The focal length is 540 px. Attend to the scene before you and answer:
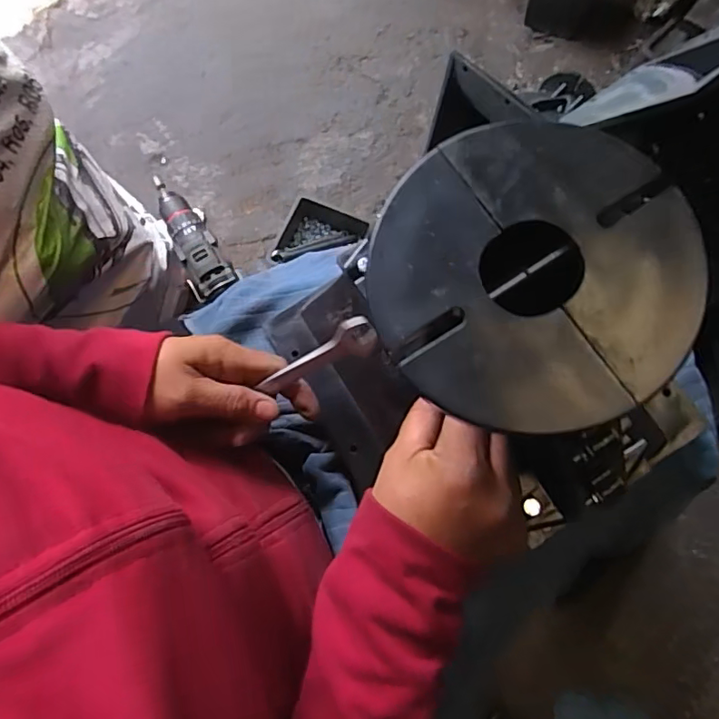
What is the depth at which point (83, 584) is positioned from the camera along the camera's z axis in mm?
186

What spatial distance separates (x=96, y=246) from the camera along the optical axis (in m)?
0.551

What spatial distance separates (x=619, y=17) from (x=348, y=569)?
135.8cm

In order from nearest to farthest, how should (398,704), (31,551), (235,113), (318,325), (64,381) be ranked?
(31,551) → (398,704) → (64,381) → (318,325) → (235,113)

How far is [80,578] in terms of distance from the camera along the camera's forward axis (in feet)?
0.610

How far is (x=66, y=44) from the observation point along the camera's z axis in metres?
1.092

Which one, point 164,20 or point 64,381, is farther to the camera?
point 164,20

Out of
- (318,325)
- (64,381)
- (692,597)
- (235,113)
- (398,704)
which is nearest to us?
(398,704)

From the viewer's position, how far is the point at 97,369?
1.024 ft

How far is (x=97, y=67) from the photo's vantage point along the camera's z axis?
3.507 ft

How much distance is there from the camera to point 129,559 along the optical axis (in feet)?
0.656

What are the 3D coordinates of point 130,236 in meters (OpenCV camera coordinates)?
(-0.261, -0.140, 0.613)

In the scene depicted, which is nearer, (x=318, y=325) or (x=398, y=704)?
(x=398, y=704)

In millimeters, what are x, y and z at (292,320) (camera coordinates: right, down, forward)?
(-53, -30, 425)

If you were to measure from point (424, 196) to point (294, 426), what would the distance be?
0.821ft

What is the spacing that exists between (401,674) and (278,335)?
0.252 metres

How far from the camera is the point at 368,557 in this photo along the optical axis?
0.272m

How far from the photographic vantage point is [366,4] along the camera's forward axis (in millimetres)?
1126

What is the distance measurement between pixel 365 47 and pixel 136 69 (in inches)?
18.18

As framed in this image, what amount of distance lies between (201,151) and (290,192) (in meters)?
0.190

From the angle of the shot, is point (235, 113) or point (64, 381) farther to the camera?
point (235, 113)

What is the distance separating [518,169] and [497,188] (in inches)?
0.44

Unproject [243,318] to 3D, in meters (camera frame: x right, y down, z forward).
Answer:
(-0.092, -0.033, 0.429)
